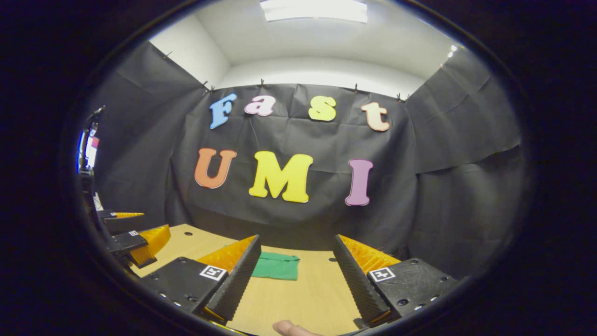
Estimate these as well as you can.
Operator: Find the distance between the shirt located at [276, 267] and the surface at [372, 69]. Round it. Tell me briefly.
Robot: Straight line: 252 cm.
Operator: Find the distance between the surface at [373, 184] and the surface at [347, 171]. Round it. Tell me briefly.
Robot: Straight line: 19 cm.
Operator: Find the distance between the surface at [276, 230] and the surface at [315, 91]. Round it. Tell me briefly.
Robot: Straight line: 116 cm.
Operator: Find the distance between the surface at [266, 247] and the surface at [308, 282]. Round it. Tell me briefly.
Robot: Straight line: 41 cm.
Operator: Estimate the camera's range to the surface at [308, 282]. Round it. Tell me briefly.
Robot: 46 cm, roughly.
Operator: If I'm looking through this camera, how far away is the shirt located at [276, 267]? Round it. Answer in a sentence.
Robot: That's 55 cm.
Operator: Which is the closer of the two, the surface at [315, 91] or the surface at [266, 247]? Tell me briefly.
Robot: Going with the surface at [266, 247].
